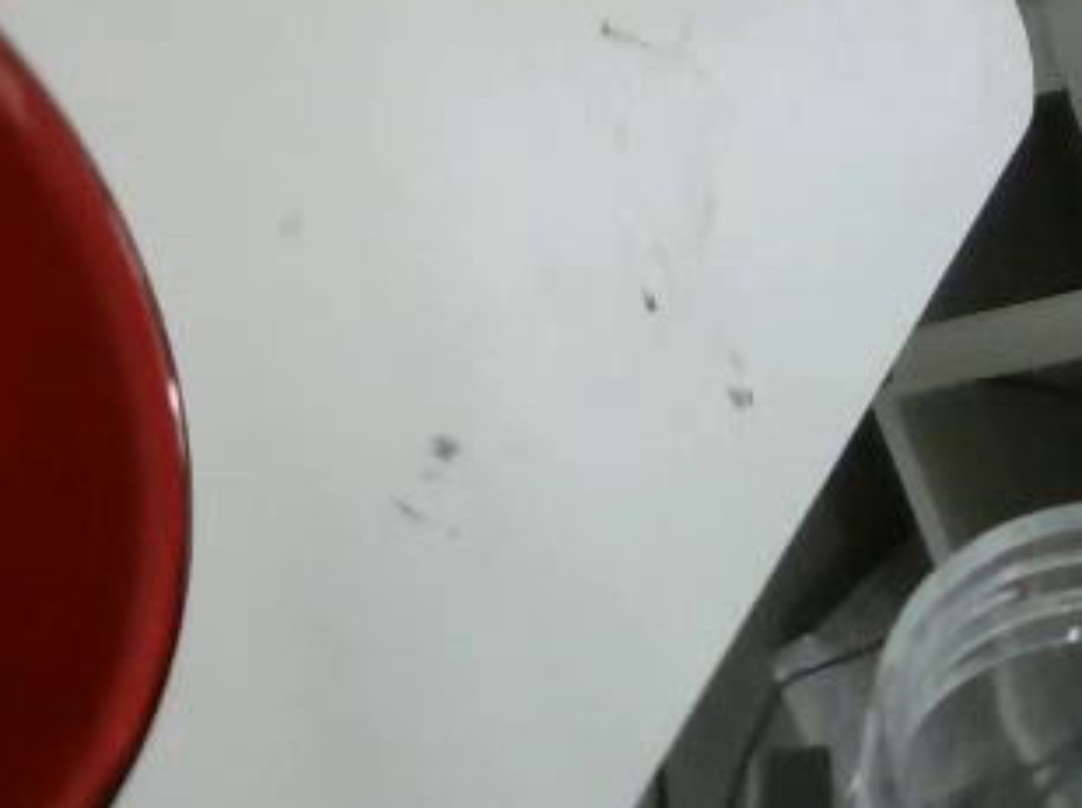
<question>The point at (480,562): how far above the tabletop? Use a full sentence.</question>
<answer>Relative to the tabletop, the height of the point at (480,562) is 0.0 inches.</answer>
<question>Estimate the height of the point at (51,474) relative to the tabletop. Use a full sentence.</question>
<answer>Relative to the tabletop, the height of the point at (51,474) is 1.9 inches.</answer>
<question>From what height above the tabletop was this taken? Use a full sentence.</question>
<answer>The camera is 11.9 inches above the tabletop.</answer>
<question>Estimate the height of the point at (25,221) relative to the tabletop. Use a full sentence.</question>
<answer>The point at (25,221) is 2.2 inches above the tabletop.</answer>
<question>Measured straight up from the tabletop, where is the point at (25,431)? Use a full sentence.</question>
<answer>The point at (25,431) is 1.7 inches above the tabletop.</answer>
